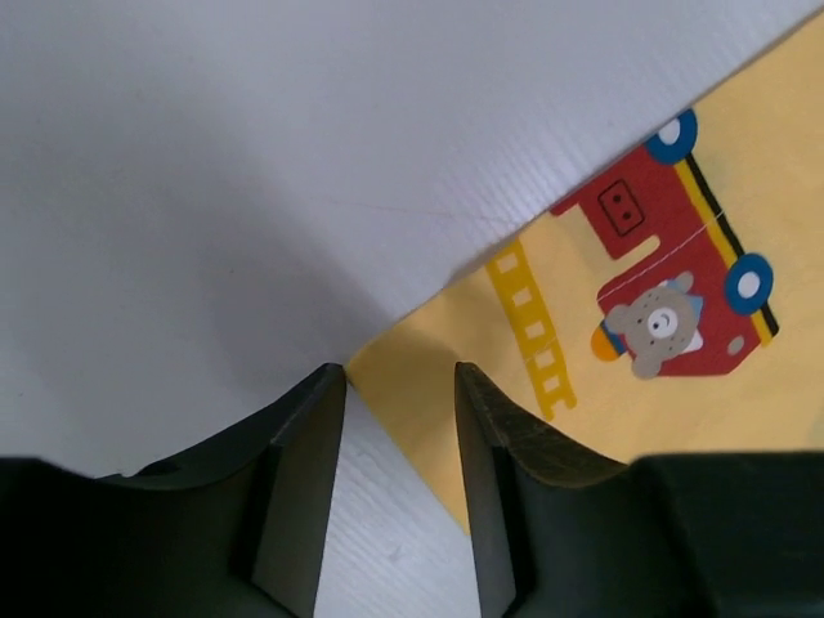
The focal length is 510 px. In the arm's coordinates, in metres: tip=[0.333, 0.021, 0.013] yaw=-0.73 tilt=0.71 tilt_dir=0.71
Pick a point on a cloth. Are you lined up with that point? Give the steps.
Cloth: at (648, 318)
Spot straight below the gripper: (395, 368)
Error right in the image ≈ 0.079 m
Error up in the image ≈ 0.013 m
Image right, in the arm's axes = (cos(yaw), sin(yaw)) = (cos(-0.73), sin(-0.73)) = (0.745, -0.667)
Image up, in the arm's axes = (-sin(yaw), cos(yaw)) = (0.667, 0.745)
Move = error right × image right + error up × image up = 0.079 × (0.745, -0.667) + 0.013 × (0.667, 0.745) = (0.068, -0.043) m
Target = tip + move = (0.333, 0.021) + (0.068, -0.043) = (0.401, -0.022) m
Distance to move = √(0.068² + (-0.043)²) = 0.080 m
Lined up (within 0.02 m)? 0.080 ≥ 0.02, so no
